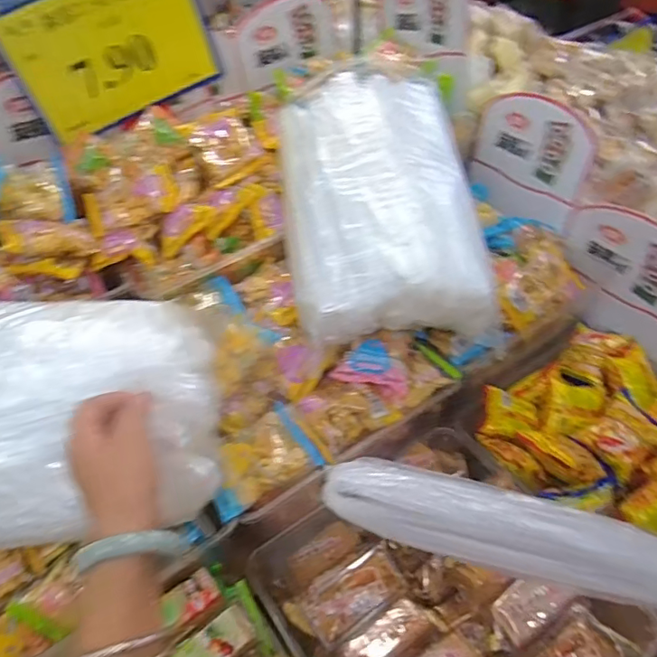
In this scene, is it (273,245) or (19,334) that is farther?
(273,245)

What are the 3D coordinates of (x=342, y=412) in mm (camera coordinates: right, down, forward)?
(16, 91, 567)

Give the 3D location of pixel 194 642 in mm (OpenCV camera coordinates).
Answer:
(-116, 272, 455)

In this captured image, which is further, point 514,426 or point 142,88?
point 142,88

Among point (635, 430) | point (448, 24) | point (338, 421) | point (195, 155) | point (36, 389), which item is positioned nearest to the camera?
point (36, 389)

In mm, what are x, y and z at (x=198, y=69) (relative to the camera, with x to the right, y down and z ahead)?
(-208, -414, 836)

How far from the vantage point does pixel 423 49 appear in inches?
36.19

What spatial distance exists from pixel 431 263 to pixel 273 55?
59.7cm

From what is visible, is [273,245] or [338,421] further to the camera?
[273,245]

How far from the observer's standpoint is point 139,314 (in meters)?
0.48

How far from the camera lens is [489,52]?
0.98 m

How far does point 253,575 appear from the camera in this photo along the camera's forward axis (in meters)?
0.57

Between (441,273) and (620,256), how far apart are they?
344mm

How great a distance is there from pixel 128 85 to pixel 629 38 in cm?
203.2

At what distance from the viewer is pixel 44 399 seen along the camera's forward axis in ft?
1.45

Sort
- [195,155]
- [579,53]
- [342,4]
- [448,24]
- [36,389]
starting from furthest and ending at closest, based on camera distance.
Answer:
[579,53]
[342,4]
[448,24]
[195,155]
[36,389]

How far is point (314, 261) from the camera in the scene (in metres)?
0.57

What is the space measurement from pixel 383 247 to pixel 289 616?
0.38 metres

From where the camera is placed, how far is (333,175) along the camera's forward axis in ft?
1.97

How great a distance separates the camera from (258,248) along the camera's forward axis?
716 mm

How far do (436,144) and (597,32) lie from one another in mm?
2038

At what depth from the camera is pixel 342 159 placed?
600 millimetres

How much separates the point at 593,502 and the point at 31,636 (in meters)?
0.58
